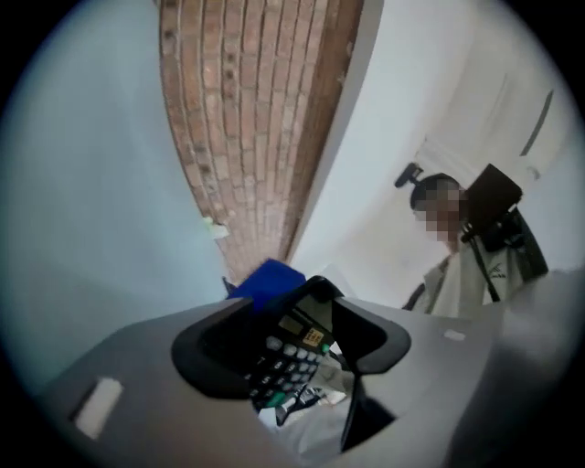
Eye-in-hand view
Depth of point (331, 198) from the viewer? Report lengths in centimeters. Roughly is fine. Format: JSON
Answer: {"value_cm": 93}
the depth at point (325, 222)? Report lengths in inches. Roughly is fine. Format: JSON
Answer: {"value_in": 47}
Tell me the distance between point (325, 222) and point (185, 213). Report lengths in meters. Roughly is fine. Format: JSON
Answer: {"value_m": 1.05}
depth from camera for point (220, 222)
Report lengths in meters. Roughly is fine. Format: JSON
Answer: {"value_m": 0.74}
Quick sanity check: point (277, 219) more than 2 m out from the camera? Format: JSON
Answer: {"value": false}
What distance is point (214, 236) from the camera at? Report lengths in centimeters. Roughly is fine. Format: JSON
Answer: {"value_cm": 67}
